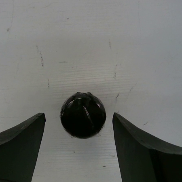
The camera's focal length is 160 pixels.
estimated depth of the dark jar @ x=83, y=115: 0.137 meters
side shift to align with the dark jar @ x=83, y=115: right 0.005 meters
